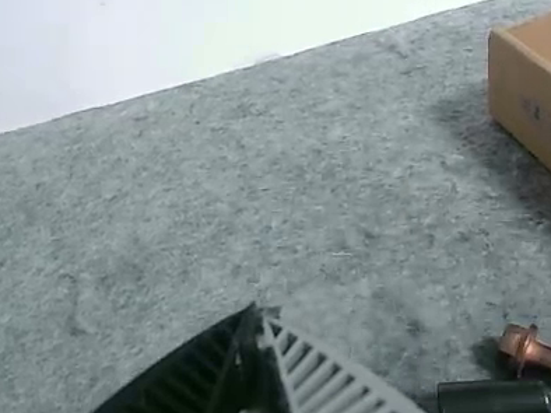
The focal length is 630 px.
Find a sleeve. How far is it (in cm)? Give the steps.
Position in the image: (492, 408)
Endpoints: (437, 408), (550, 408)
Span in the image = 550 - 437 = 113 px
Real span ~ 3.4 cm
Distance = focal length * real span / span in the image = 630 * 3.4 / 113 = 19.0 cm
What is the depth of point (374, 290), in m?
0.265
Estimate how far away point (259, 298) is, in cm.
27.5
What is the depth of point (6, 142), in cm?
44.3
